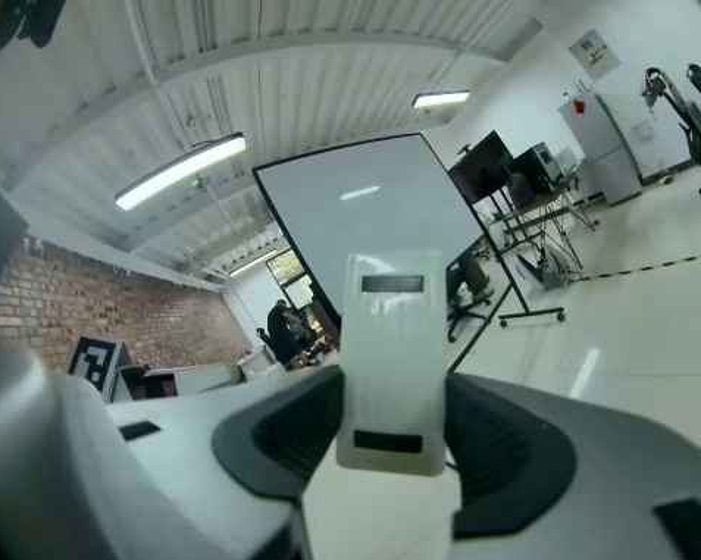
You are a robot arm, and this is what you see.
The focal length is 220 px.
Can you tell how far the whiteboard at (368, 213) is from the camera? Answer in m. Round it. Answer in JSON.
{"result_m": 1.08}
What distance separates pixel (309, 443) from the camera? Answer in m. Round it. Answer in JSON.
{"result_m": 0.08}
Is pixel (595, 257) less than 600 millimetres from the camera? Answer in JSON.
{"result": false}
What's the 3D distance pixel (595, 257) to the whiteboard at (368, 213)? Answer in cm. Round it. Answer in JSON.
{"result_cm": 222}
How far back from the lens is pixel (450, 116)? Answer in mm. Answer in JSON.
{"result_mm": 3463}
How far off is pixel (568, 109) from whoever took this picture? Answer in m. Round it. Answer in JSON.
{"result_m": 1.47}
